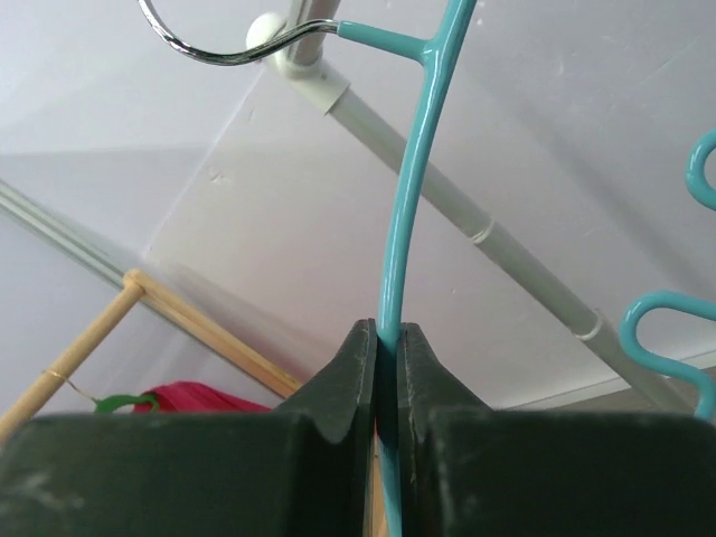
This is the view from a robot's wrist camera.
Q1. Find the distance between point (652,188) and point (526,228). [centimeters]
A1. 13.2 cm

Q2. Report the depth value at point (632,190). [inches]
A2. 17.8 in

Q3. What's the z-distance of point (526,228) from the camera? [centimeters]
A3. 52.8 cm

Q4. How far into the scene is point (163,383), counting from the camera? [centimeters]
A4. 86.8 cm

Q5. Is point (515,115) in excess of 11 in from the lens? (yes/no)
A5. yes

